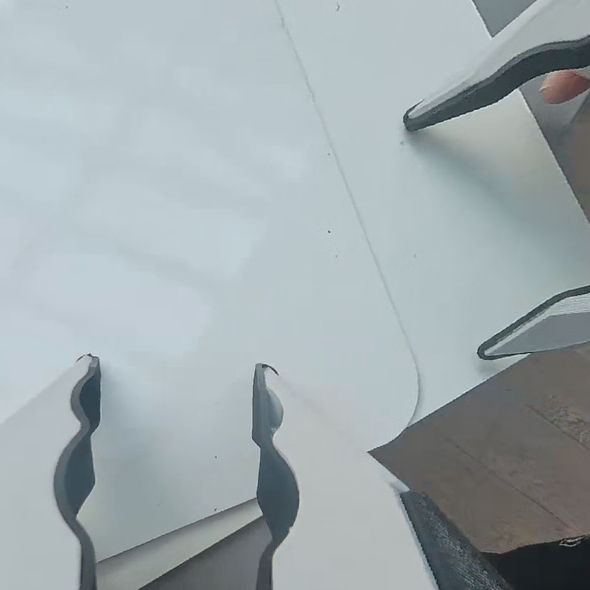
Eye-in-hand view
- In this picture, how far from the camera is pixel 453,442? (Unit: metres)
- 1.095 metres
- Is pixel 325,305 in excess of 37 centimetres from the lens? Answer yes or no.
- no
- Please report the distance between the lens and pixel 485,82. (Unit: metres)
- 0.197 metres
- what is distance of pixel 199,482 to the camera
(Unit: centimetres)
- 14.8 centimetres
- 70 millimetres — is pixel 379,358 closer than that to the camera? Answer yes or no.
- no
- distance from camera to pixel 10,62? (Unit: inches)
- 6.6 inches
